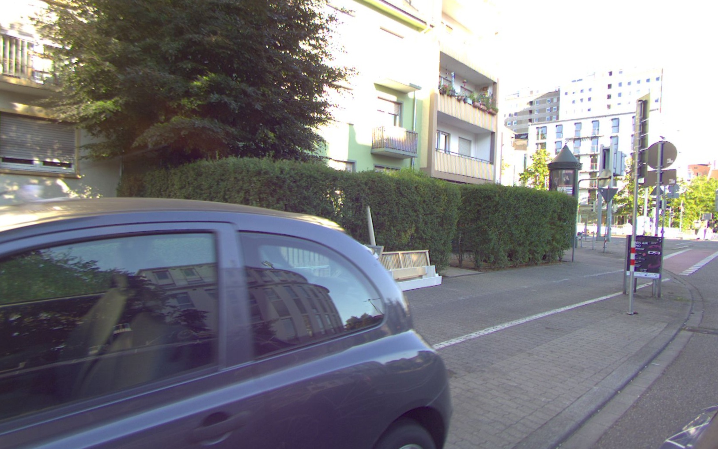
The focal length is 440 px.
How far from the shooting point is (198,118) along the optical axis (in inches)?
317

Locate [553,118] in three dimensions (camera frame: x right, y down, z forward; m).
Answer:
(33.57, -17.85, 78.88)

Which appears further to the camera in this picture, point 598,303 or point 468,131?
point 468,131

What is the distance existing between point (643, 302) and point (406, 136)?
491 inches

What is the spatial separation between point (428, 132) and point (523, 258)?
928 centimetres

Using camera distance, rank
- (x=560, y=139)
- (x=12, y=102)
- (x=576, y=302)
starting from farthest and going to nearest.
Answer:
(x=560, y=139) → (x=12, y=102) → (x=576, y=302)

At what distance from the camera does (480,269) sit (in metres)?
12.2

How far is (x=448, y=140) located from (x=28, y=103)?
64.0ft

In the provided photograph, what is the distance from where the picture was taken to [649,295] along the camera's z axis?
31.1 ft

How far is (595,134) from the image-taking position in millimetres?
74478

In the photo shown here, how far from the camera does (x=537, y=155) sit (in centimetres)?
6920

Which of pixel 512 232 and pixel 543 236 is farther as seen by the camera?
pixel 543 236

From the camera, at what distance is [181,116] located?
8.17m

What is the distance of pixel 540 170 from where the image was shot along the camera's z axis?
67.9 metres

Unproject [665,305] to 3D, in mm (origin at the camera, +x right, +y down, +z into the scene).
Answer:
(5566, 1423, 8418)

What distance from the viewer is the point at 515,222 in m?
13.3

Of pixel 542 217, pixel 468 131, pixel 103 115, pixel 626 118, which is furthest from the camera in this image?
pixel 626 118

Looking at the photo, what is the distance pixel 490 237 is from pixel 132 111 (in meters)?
9.47

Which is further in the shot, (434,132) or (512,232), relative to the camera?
(434,132)

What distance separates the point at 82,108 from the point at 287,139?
13.6 feet

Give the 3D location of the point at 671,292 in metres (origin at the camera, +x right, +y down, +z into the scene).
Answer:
(6.80, 1.44, 10.12)

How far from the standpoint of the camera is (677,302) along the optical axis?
8.82 m

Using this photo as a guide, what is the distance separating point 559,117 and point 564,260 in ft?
231
